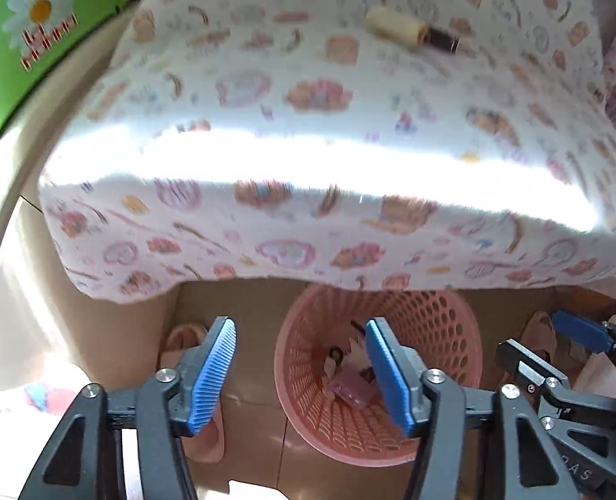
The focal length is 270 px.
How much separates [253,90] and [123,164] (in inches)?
3.06

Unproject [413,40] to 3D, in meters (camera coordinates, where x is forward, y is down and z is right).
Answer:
(0.138, -0.145, 0.074)

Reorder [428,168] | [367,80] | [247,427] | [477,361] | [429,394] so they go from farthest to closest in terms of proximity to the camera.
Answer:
[247,427] > [477,361] > [367,80] > [428,168] > [429,394]

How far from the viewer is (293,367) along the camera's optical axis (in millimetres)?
316

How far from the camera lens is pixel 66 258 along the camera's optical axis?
6.64 inches

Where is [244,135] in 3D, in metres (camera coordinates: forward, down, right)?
(0.112, -0.051, -0.028)

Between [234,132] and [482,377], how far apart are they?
0.60 m

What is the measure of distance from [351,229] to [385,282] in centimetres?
10.8

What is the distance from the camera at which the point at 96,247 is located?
179 millimetres

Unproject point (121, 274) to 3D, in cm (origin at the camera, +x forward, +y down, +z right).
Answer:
(22.1, 2.4, -18.1)

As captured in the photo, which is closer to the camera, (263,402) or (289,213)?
(289,213)

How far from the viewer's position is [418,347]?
407 mm

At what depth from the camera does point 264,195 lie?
0.11 m

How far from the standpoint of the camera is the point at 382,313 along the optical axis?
456 millimetres

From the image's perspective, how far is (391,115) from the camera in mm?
116

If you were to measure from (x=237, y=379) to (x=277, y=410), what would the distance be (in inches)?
3.66

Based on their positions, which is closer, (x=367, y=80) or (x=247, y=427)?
(x=367, y=80)

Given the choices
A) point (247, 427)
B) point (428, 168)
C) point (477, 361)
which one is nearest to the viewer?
point (428, 168)

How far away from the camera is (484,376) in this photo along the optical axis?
43.7 cm

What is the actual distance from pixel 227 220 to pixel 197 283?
0.45 meters

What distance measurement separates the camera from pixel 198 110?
0.398ft

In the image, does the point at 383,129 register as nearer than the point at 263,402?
Yes

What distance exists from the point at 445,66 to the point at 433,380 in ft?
0.62
